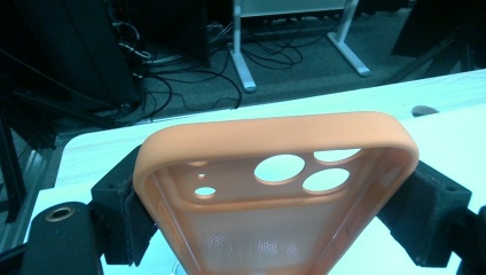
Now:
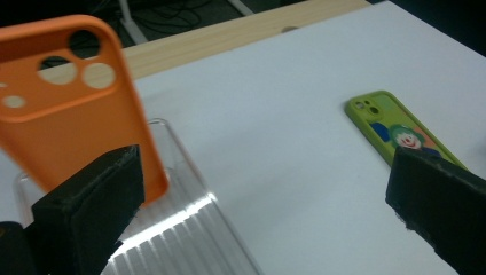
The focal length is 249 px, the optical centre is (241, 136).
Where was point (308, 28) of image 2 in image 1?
[450, 114]
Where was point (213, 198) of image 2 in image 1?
out of view
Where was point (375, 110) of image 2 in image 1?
out of view
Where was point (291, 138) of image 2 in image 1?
hidden
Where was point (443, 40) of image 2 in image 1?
out of view
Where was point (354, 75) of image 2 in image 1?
out of view
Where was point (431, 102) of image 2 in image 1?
out of view
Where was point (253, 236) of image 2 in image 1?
out of view
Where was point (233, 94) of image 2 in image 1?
hidden
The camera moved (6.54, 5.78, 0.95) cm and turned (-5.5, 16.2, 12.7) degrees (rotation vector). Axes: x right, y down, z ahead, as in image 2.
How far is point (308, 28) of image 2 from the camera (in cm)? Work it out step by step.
Same point in image 1: (450, 114)
Lens distortion: small
Corrected for the turn = (450, 114) rotated by (5.5, -16.2, -12.7) degrees = (344, 63)
Parallax in x = 344 - 308 = 36 px
Pixels from centre = 344 - 241 = 103 px
Depth = (focal length · move right - pixels from centre · move ahead) / parallax = (249 · 6.54 - 103 · 0.95) / 36 = (1628.46 - 97.85) / 36 = 1530.61 / 36 = 42.5 cm
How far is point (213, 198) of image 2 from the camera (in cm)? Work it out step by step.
Same point in image 1: out of view, so can't triangulate
Estimated depth ≈ 22.9 cm
